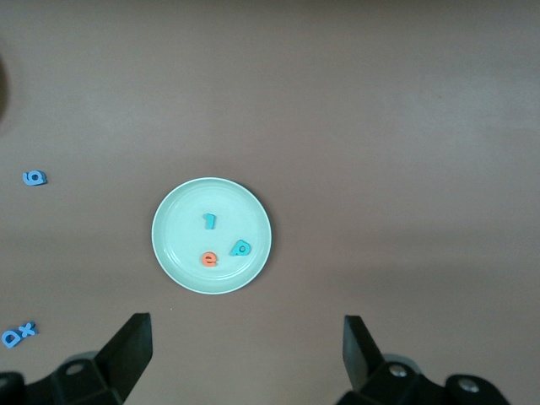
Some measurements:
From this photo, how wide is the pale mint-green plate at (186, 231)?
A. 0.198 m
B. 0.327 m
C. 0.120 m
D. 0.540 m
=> A
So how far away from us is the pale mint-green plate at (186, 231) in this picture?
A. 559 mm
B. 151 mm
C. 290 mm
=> A
